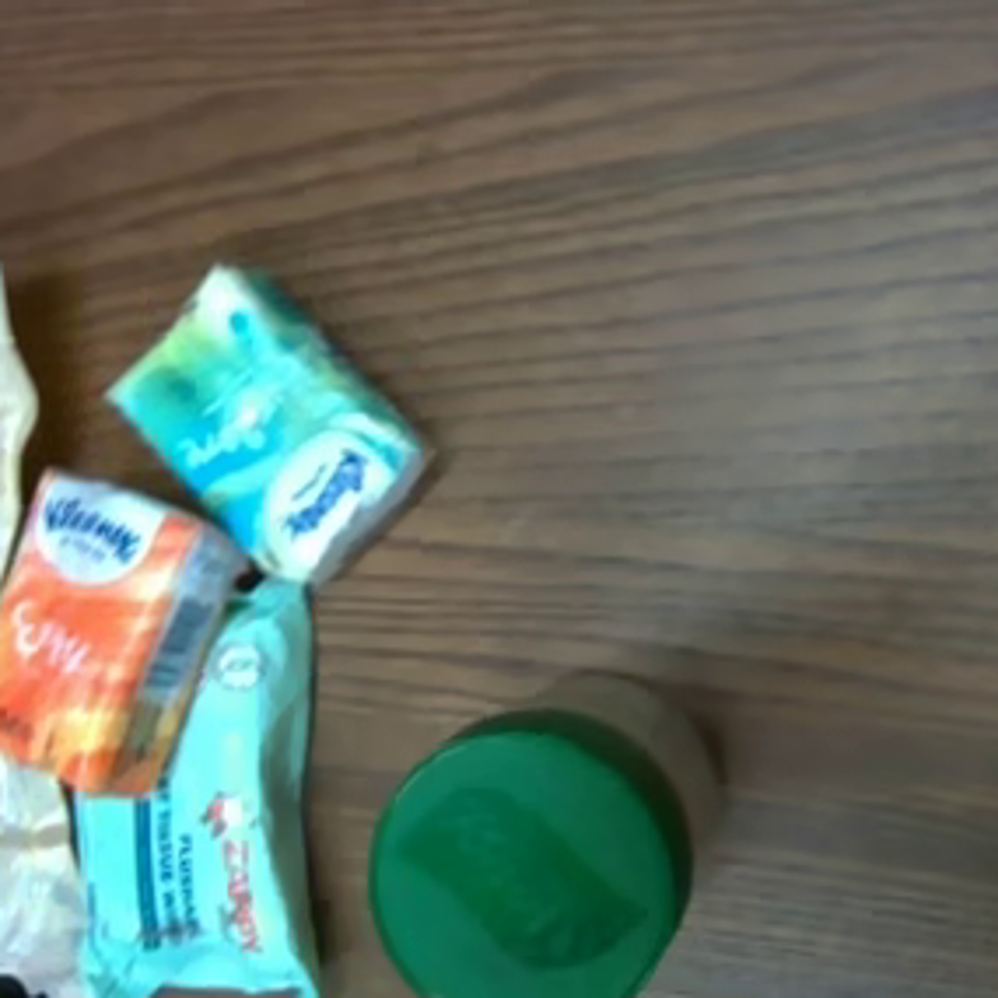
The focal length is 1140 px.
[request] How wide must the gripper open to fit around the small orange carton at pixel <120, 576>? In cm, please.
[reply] 5.3 centimetres.
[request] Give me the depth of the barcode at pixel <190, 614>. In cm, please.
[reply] 29.5 centimetres.
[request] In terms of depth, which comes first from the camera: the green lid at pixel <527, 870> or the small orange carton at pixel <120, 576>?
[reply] The green lid.
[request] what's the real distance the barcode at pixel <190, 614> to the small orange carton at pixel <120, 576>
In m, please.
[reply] 0.019 metres.
